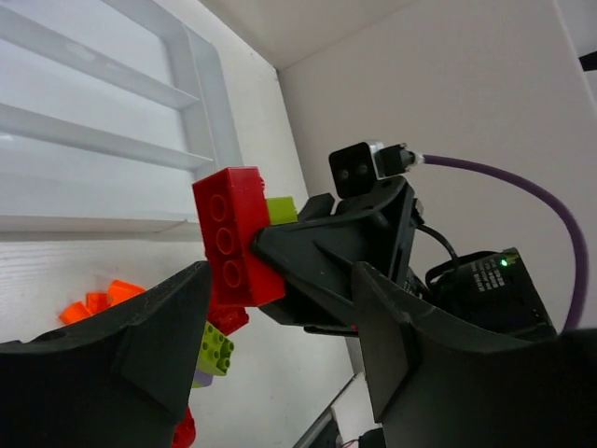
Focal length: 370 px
<question>How far is point (16,40) from where the picture was taken?</question>
<answer>about 28.9 cm</answer>
<question>How much farther away does point (402,55) sit than point (251,367)?</question>
<answer>about 31.6 cm</answer>
<question>Work out how far point (508,288) is from point (16,40).</question>
<answer>about 41.3 cm</answer>
<question>point (423,49) further than 100 cm from cam</question>
<answer>no</answer>
<question>In terms of distance from the camera, does point (206,339) exceed point (508,288)?</question>
<answer>yes</answer>
<question>Distance of point (75,260) from the lens?</question>
<answer>about 28.8 cm</answer>
